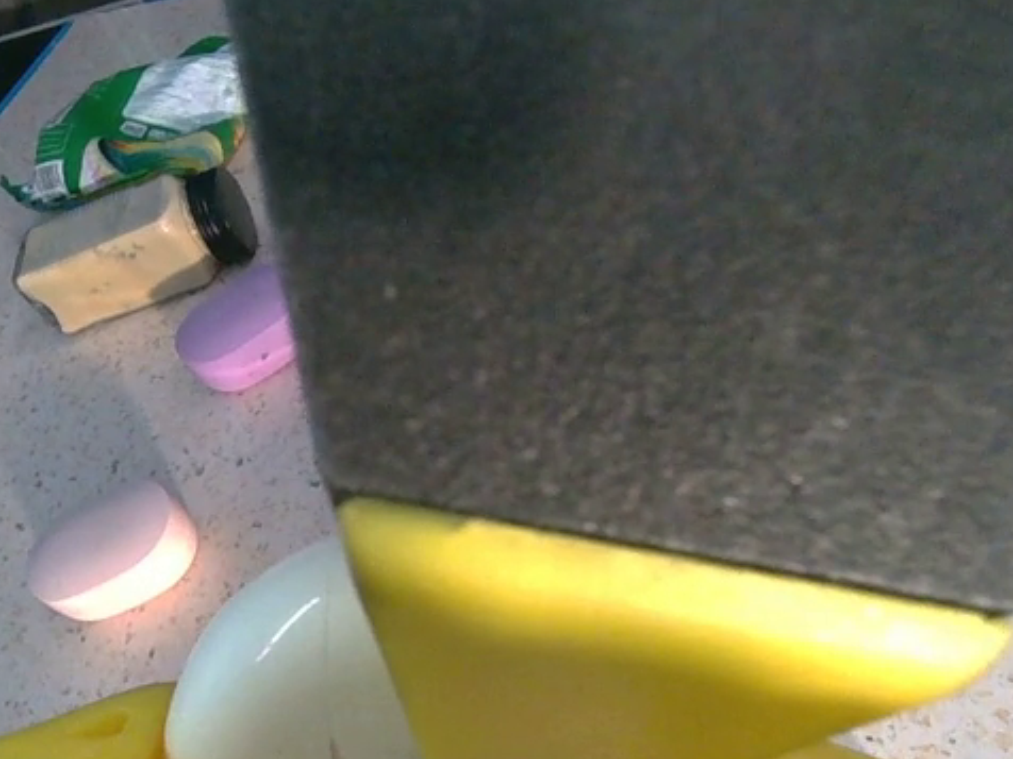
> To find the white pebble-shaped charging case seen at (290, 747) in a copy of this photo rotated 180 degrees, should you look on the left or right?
Right.
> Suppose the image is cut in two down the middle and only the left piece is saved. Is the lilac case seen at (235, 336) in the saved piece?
Yes.
